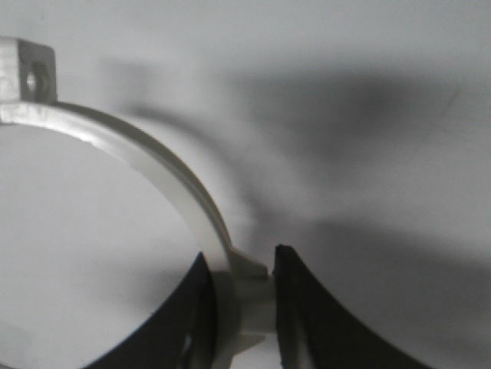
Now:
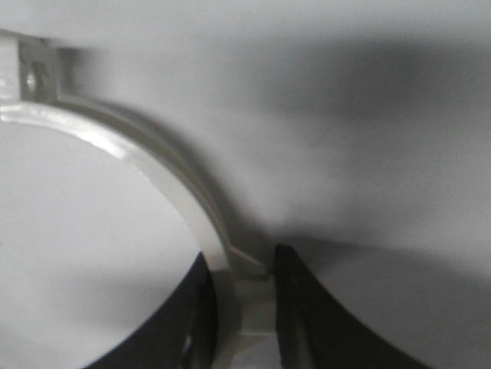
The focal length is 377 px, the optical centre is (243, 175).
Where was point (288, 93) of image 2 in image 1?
[207, 120]
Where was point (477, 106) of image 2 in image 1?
[348, 134]
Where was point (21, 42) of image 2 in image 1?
moved
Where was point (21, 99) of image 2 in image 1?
moved
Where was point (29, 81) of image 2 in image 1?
moved
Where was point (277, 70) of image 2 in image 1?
[199, 102]
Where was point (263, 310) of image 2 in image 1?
moved
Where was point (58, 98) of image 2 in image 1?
moved
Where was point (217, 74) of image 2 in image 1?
[152, 103]
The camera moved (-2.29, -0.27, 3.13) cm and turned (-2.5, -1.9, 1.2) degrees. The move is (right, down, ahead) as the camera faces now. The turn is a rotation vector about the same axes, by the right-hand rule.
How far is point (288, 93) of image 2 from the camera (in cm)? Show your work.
In image 1: (207, 120)
Lens distortion: small
Without the rotation = (207, 120) rotated by (2.5, 1.9, -1.2) degrees = (218, 104)
Disparity in x = 218 - 288 = -70 px
Pixels from centre = 218 - 243 = -25 px
Depth = (focal length * move right - pixels from centre * move ahead) / disparity = (377 * (-2.29) - (-25) * 3.13) / (-70) = (-863.33 - (-78.25)) / (-70) = -785.08 / (-70) = 11.2 cm
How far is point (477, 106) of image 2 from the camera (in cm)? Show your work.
In image 1: (348, 134)
Lens distortion: small
Without the rotation = (348, 134) rotated by (2.5, 1.9, -1.2) degrees = (361, 114)
Disparity in x = 361 - 477 = -116 px
Pixels from centre = 361 - 243 = 118 px
Depth = (focal length * move right - pixels from centre * move ahead) / disparity = (377 * (-2.29) - 118 * 3.13) / (-116) = (-863.33 - 369.34) / (-116) = -1232.67 / (-116) = 10.6 cm
